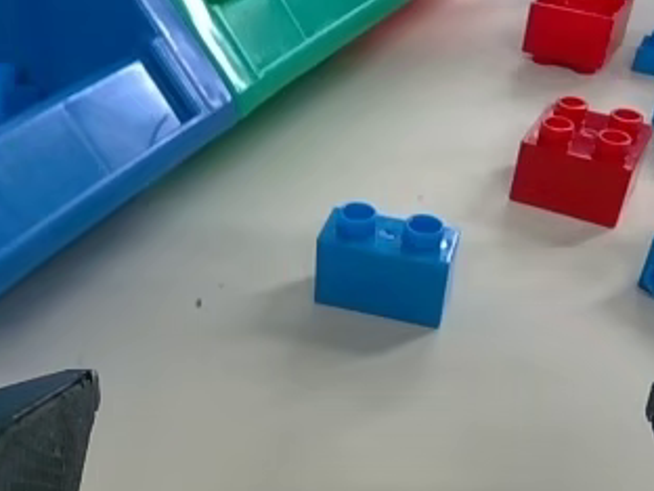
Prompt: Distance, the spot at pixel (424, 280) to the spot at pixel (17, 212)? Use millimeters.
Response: approx. 90 mm

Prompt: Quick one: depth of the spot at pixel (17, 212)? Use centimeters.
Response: approx. 17.1 cm

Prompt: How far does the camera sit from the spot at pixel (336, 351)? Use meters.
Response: approx. 0.192 m

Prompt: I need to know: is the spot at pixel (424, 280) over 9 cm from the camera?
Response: yes

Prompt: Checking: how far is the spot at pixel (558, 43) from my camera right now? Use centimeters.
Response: approx. 32.6 cm

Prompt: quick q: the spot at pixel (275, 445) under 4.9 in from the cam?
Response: no

